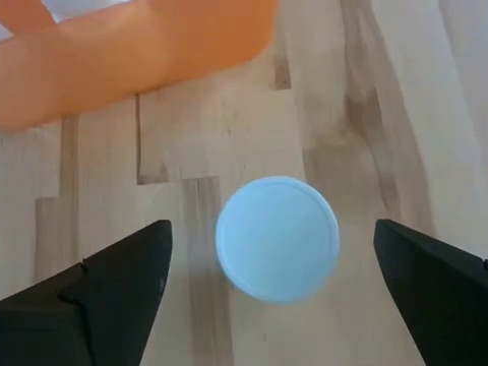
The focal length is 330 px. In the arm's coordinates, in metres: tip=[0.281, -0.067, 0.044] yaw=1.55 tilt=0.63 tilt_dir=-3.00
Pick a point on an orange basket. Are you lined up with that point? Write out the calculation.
Orange basket: at (74, 64)
Spot straight below the gripper: (283, 238)
Error right in the picture ≈ -0.089 m
Error up in the picture ≈ 0.075 m
Picture right, in the arm's axes = (cos(yaw), sin(yaw)) = (cos(1.55), sin(1.55)) = (0.021, 1.000)
Picture up, in the arm's axes = (-sin(yaw), cos(yaw)) = (-1.000, 0.021)
Move = error right × picture right + error up × picture up = -0.089 × (0.021, 1.000) + 0.075 × (-1.000, 0.021) = (-0.077, -0.087) m
New position = tip + move = (0.281, -0.067) + (-0.077, -0.087) = (0.204, -0.154) m
Distance to move = √((-0.077)² + (-0.087)²) = 0.116 m
Lined up (within 0.02 m)? 0.116 ≥ 0.02, so no
